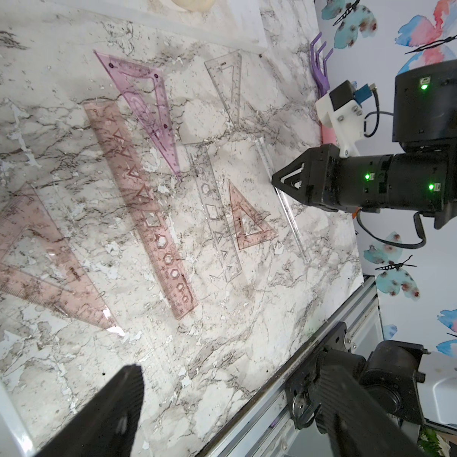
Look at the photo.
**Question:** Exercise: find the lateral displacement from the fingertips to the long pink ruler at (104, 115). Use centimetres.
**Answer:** 11.6 cm left

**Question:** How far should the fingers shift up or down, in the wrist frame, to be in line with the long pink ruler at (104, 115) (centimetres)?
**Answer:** 7.2 cm up

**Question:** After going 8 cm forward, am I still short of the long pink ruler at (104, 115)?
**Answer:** yes

